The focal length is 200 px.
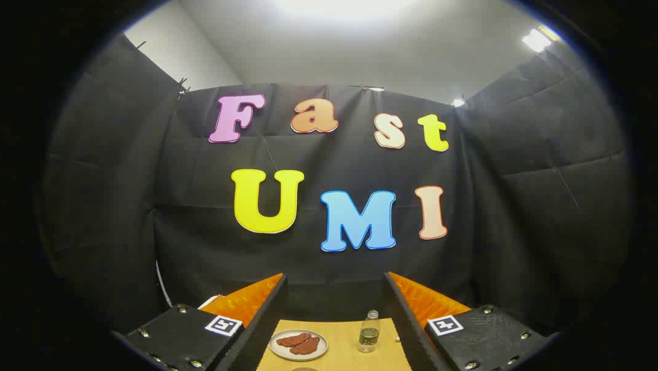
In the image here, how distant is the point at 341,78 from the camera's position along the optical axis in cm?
201.7

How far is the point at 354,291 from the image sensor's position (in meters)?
0.74

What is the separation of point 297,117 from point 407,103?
676 millimetres

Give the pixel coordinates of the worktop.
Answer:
(334, 361)

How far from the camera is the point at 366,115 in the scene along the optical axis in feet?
3.35

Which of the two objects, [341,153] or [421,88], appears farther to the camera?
[421,88]

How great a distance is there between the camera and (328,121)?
3.250ft

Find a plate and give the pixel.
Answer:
(276,350)

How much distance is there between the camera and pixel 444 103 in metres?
1.11

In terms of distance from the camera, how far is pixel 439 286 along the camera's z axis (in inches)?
30.24

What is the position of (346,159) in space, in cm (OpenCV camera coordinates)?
(7.8, -14.1, 92.0)

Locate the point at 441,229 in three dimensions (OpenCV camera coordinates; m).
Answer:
(0.546, 0.238, 0.851)

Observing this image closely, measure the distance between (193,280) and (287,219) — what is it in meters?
0.59

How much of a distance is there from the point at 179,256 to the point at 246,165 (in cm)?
60.7

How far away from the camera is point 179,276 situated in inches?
26.22

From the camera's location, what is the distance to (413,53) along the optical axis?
1520 mm

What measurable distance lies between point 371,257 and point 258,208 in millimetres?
540

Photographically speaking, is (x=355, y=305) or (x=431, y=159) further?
(x=431, y=159)
